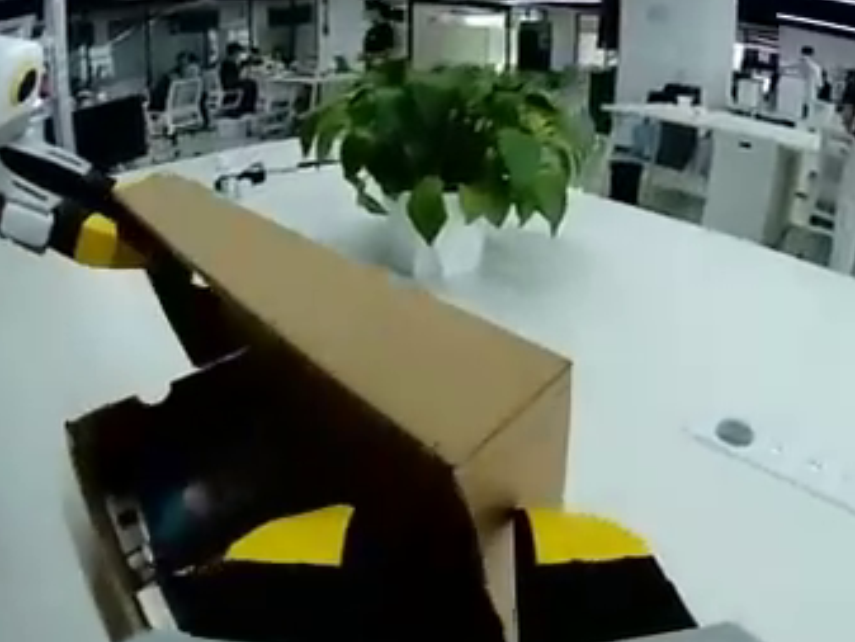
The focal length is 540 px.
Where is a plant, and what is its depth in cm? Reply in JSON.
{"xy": [480, 138], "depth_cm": 62.5}
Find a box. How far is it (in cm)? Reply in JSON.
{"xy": [447, 409], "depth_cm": 11.6}
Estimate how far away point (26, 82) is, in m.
0.232
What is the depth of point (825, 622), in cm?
23.1
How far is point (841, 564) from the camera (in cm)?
27.2
